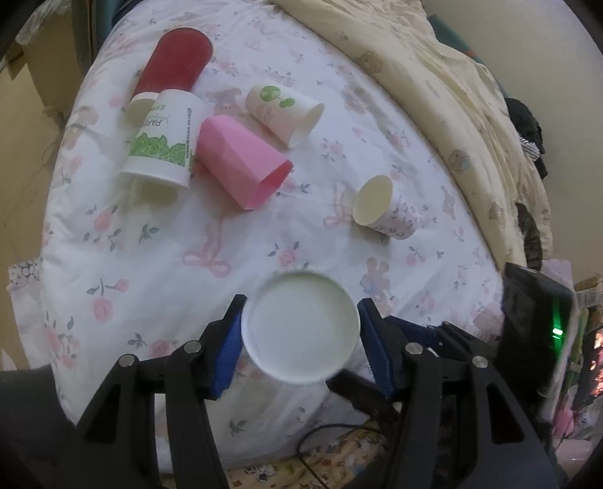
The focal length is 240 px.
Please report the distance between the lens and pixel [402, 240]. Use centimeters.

33.0

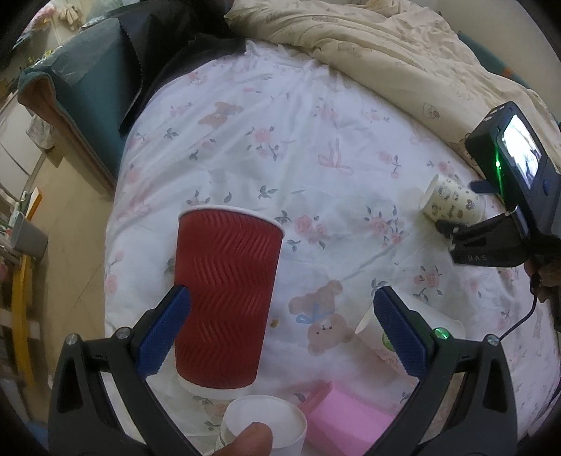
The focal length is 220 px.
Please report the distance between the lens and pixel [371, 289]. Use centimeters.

18.9

